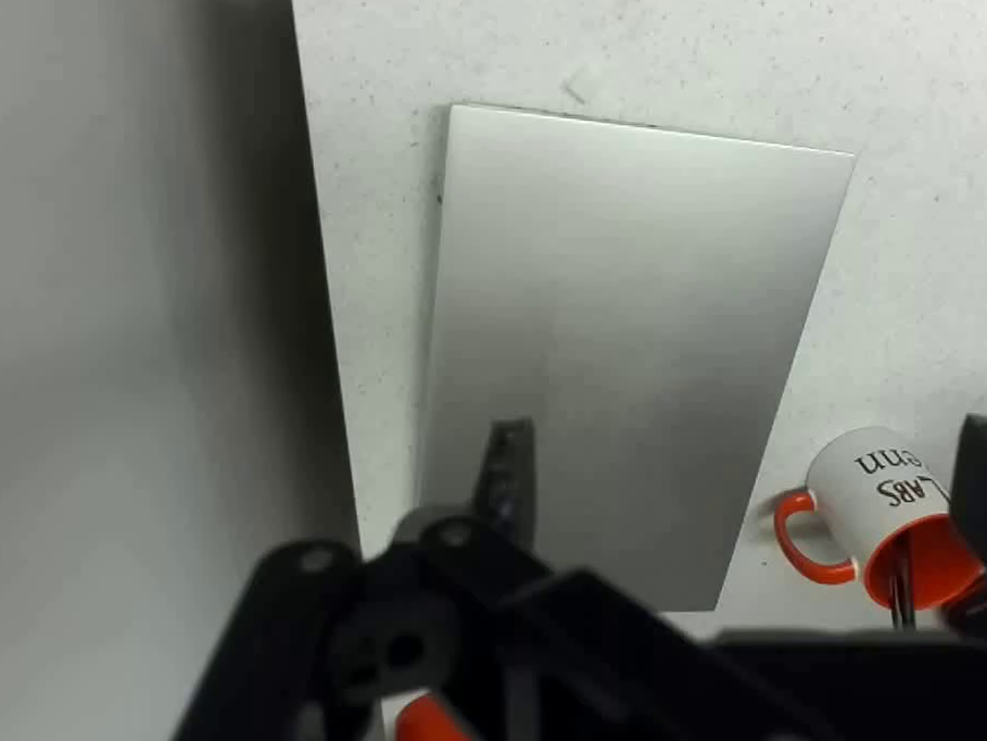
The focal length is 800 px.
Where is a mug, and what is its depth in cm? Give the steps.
Pixel: (875, 494)
Edges: (813, 580), (940, 484)
Span in the image = sqrt((940 - 813)^2 + (580 - 484)^2) = 159 px
True span: about 10.6 cm
Distance = focal length * true span / span in the image = 800 * 10.6 / 159 = 53.3 cm
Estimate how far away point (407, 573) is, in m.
0.114
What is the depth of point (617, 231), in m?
0.462
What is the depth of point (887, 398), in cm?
57.1
